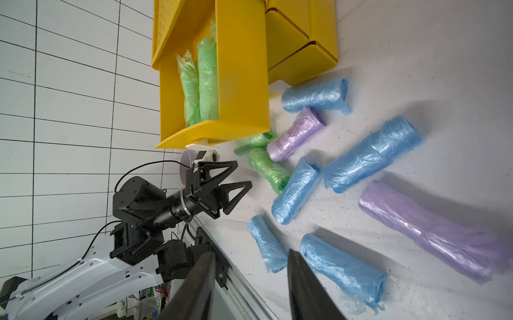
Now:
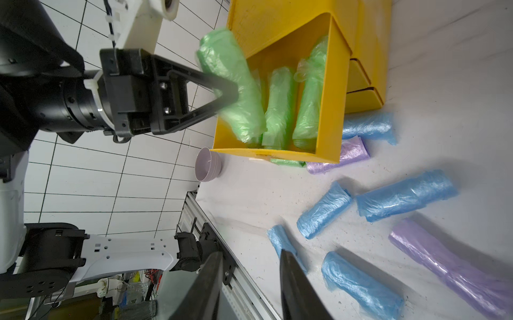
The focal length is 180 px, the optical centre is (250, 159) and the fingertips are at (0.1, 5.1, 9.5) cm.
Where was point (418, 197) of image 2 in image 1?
[380, 154]
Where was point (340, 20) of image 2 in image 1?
out of view
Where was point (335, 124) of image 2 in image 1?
[252, 82]
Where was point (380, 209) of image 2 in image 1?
[345, 176]
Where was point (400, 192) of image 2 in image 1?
[361, 152]
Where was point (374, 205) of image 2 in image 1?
[338, 173]
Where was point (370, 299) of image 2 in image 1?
[347, 279]
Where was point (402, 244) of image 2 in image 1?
[372, 211]
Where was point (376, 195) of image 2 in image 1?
[340, 161]
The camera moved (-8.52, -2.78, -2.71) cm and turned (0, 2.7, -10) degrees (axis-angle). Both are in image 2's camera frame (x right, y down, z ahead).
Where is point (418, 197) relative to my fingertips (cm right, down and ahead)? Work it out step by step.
In image 1: (380, 154)
Lens distortion: small
With the camera's turn undone = (380, 154) rotated by (0, -2.7, 10) degrees = (366, 175)
Disparity in x = 366 − 418 = -52 px
Pixels from centre = 366 − 250 = 116 px
Depth = (focal length × move right − pixels from centre × move ahead) ÷ disparity = (180 × (-8.52) − 116 × (-2.71)) ÷ (-52) = (-1533.6 − (-314.36)) ÷ (-52) = -1219.24 ÷ (-52) = 23.4 cm
Right of the camera ≈ 21.9 cm
Down from the camera ≈ 4.6 cm
From the fingertips = (right, down, depth) − fingertips = (21.9, 4.6, 23.4) − (0.1, 5.1, 9.5) = (21.8, -0.5, 13.9) cm
Would closing now pinch that exact spot? no
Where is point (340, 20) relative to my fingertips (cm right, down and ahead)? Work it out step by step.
In image 1: out of view, so can't triangulate
Estimated depth ≈ 17.8 cm
Right of the camera ≈ 9.0 cm
Down from the camera ≈ -12.9 cm
From the fingertips = (right, down, depth) − fingertips = (9.0, -12.9, 17.8) − (0.1, 5.1, 9.5) = (8.9, -18.0, 8.3) cm
Would closing now pinch that exact spot? no
